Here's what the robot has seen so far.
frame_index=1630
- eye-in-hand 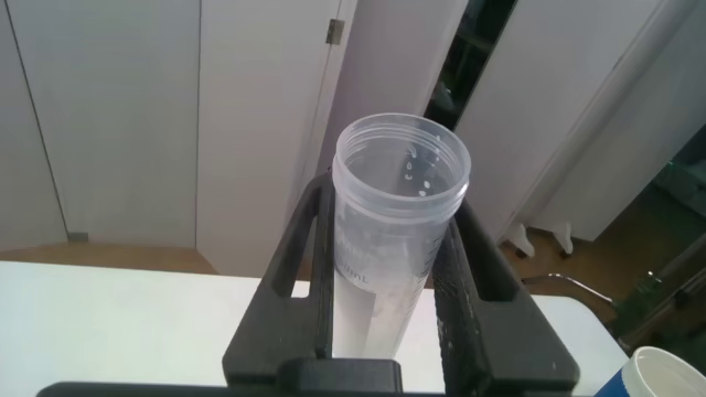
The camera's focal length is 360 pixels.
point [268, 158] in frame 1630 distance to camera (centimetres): 87.3
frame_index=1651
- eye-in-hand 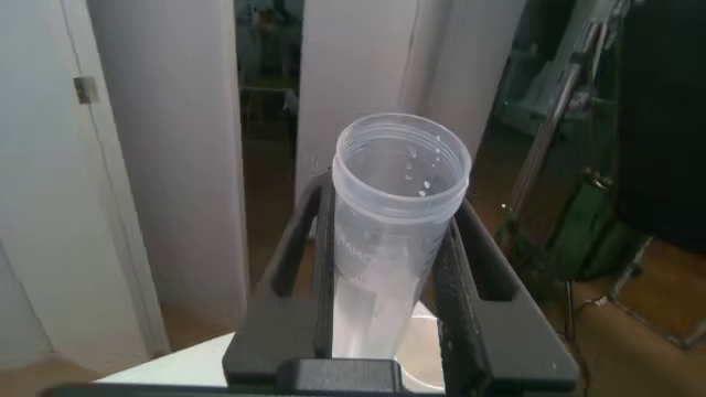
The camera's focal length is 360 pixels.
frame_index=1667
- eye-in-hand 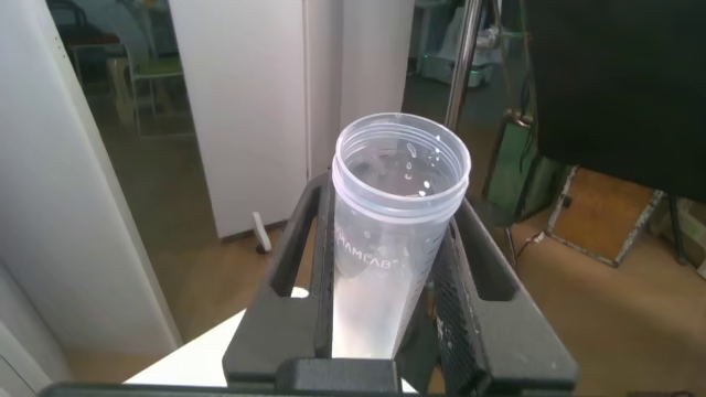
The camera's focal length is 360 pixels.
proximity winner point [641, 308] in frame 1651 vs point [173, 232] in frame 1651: point [173, 232] in frame 1651
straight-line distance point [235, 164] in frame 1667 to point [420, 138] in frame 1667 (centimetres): 127.2
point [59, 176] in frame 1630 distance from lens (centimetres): 103.8
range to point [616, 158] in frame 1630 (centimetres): 162.6
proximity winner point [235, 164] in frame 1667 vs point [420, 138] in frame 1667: point [420, 138] in frame 1667
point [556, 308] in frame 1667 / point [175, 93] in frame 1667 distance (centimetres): 266.8
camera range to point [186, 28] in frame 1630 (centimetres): 85.0
